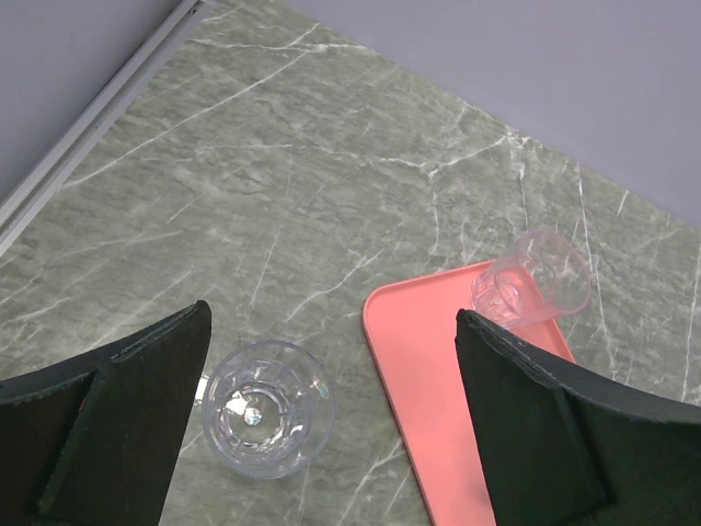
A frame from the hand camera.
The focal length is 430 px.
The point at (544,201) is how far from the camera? 0.568 m
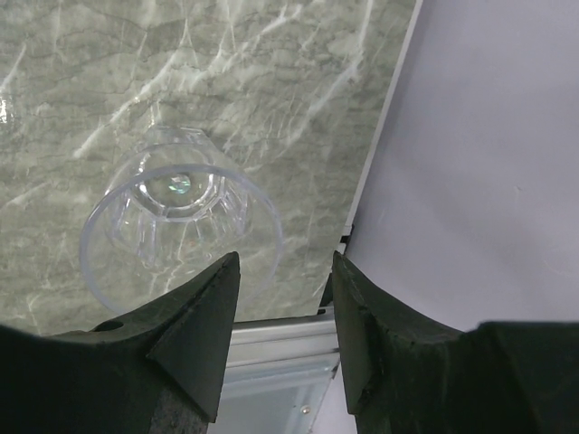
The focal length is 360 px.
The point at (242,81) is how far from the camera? 0.212 m
